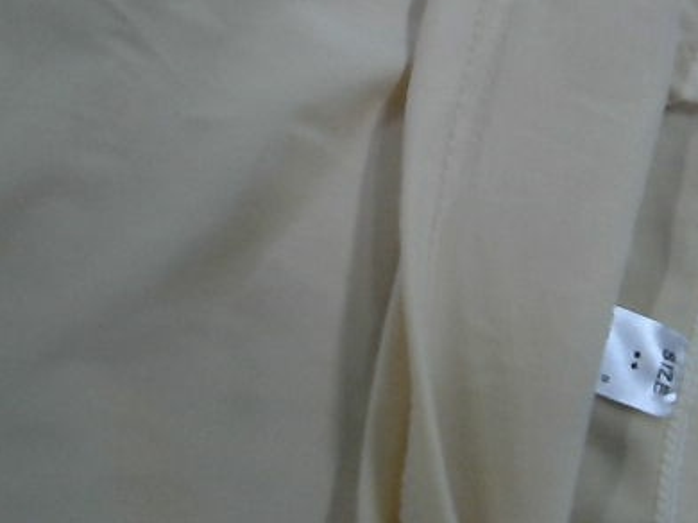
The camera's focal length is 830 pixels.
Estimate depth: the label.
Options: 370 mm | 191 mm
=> 191 mm
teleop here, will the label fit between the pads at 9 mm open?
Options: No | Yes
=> No
